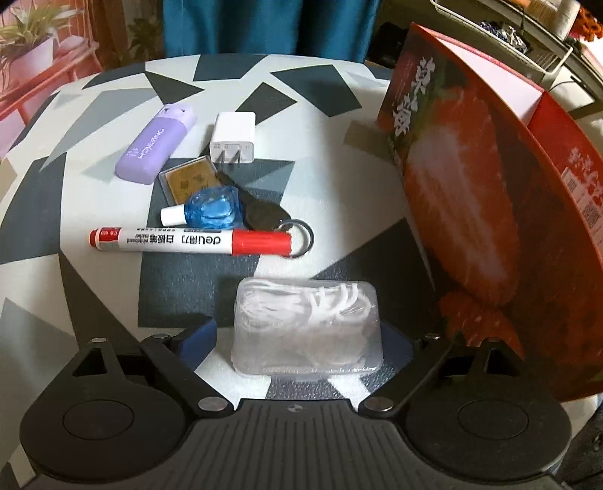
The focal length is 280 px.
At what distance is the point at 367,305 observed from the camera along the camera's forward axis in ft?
0.490

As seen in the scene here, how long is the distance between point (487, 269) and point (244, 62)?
0.404 metres

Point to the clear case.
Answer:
[306, 328]

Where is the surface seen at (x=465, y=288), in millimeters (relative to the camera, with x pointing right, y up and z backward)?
(109, -22, -158)

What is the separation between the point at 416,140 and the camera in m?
0.213

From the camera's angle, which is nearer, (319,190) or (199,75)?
(319,190)

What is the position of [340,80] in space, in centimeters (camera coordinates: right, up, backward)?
(6.4, 24.7, -34.0)

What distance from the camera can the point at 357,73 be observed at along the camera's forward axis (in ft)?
1.195

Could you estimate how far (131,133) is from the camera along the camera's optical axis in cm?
23.8

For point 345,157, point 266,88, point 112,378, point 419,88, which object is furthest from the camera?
point 266,88

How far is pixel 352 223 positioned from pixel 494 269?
0.114 meters

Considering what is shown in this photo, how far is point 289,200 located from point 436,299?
0.137 meters

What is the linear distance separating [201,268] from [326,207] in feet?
0.349

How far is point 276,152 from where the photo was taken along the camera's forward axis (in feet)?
0.798

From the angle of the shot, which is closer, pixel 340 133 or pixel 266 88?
pixel 340 133

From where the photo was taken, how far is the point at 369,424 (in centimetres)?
5.3

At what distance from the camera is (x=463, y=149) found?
0.152m

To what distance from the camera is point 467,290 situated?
0.155 m
